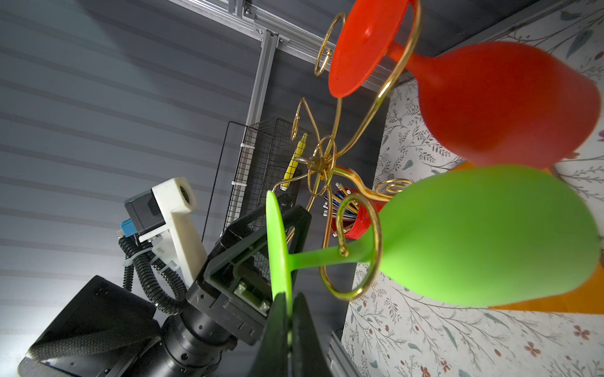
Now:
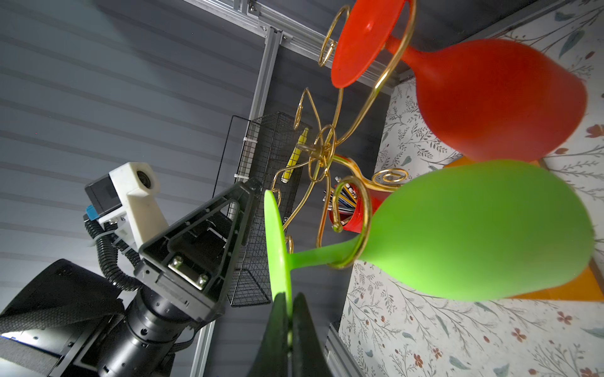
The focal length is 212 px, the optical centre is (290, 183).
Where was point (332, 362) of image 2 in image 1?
[335, 371]
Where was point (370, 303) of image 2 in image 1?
[373, 311]
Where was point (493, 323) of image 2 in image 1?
[505, 336]
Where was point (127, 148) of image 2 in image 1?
[124, 158]
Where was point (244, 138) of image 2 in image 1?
[241, 144]
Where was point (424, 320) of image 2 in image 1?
[431, 331]
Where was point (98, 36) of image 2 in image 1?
[89, 43]
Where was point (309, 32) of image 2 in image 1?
[306, 35]
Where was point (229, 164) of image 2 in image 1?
[226, 171]
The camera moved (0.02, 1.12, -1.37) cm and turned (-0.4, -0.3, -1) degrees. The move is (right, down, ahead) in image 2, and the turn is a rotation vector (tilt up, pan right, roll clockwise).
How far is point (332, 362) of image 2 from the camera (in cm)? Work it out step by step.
Same point in image 1: (335, 371)
Lens distortion: small, but non-square pixels can throw off triangulation
Estimated depth: about 62.2 cm
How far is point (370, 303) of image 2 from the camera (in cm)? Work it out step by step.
Same point in image 1: (373, 311)
Lens distortion: small, but non-square pixels can throw off triangulation
Estimated depth: about 53.4 cm
